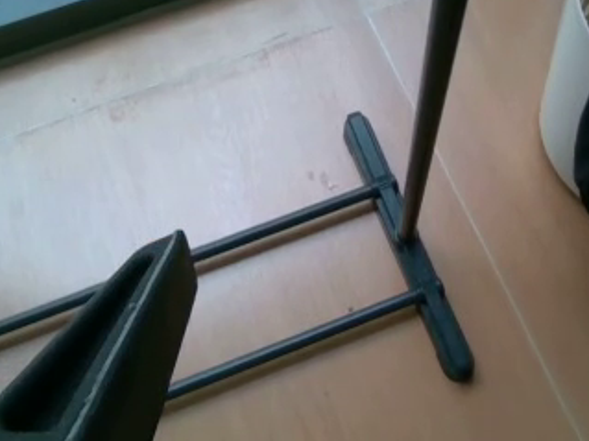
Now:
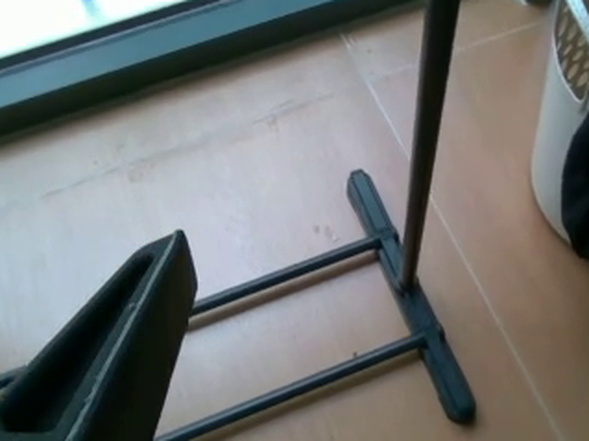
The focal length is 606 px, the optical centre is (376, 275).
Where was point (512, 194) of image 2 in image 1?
[519, 141]
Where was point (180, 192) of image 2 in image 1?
[165, 133]
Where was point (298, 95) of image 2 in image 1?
[292, 27]
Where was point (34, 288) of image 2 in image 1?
[13, 235]
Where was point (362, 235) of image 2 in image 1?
[360, 183]
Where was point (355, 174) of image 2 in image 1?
[352, 117]
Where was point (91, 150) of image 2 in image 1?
[69, 85]
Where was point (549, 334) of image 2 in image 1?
[552, 291]
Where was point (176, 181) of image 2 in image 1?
[161, 121]
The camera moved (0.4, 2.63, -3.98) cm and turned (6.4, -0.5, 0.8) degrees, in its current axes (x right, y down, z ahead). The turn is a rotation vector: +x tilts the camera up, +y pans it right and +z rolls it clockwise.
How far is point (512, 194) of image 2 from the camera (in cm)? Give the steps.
In image 1: (519, 141)
Lens distortion: small
Without the rotation = (519, 141) rotated by (-6.4, 0.5, -0.8) degrees = (521, 208)
Shift in y = 208 − 194 = 14 px
Pixels from centre = 208 − 275 = -67 px
Depth = (focal length × move down − pixels from centre × move ahead) ÷ shift = (606 × 2.63 − (-67) × (-3.98)) ÷ 14 = (1593.78 − 266.66) ÷ 14 = 1327.12 ÷ 14 = 94.8 cm
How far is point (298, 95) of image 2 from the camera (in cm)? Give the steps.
In image 1: (292, 27)
Lens distortion: small
Without the rotation = (292, 27) rotated by (-6.4, 0.5, -0.8) degrees = (298, 104)
Shift in y = 104 − 95 = 9 px, too small to triangulate
Depth ≈ 104.8 cm
